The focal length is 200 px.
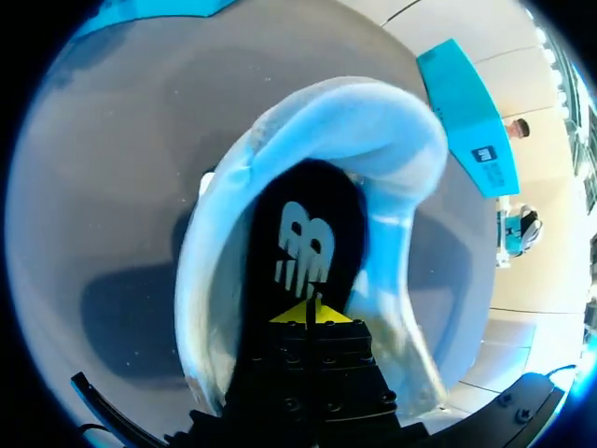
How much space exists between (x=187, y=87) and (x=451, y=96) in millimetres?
423

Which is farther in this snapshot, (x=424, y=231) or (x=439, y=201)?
(x=439, y=201)

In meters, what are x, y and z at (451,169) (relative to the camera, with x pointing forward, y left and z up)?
(0.296, -0.268, 0.116)

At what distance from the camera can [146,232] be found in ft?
0.317

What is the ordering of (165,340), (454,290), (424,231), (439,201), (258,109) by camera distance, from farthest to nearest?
(454,290), (439,201), (424,231), (258,109), (165,340)

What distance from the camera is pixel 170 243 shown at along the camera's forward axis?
0.105 metres

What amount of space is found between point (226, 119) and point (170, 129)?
4.5cm

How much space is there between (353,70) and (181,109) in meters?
0.211

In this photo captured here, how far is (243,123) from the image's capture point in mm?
130

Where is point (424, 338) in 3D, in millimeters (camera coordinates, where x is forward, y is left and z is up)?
(234, -176, -169)

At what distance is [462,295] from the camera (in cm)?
30.9

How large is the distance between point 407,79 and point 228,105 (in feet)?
1.113

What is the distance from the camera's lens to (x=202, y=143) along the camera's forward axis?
115mm

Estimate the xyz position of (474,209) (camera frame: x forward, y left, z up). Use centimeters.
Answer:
(36.0, -40.0, 5.0)

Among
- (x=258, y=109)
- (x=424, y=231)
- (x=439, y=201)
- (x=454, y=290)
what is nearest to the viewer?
(x=258, y=109)

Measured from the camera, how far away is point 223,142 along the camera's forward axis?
0.123 m

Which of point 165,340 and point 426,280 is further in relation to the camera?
point 426,280

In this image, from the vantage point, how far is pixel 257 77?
0.439 ft

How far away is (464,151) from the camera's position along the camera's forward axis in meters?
0.288

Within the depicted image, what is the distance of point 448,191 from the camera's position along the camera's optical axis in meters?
0.278

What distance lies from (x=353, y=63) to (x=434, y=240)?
0.275m

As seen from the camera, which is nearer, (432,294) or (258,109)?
(258,109)

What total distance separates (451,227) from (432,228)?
0.076m
